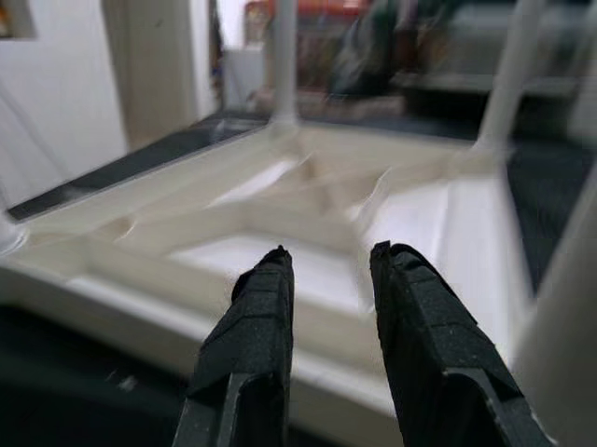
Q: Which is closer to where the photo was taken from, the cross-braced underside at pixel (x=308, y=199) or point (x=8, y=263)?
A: Point (x=8, y=263).
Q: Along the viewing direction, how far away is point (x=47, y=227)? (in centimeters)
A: 24.4 centimeters.
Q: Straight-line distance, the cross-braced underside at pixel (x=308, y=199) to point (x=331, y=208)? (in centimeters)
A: 2.2 centimeters.
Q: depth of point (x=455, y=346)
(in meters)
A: 0.062 meters.
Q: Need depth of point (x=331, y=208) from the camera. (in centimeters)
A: 32.4 centimeters.
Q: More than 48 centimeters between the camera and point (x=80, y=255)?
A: No.
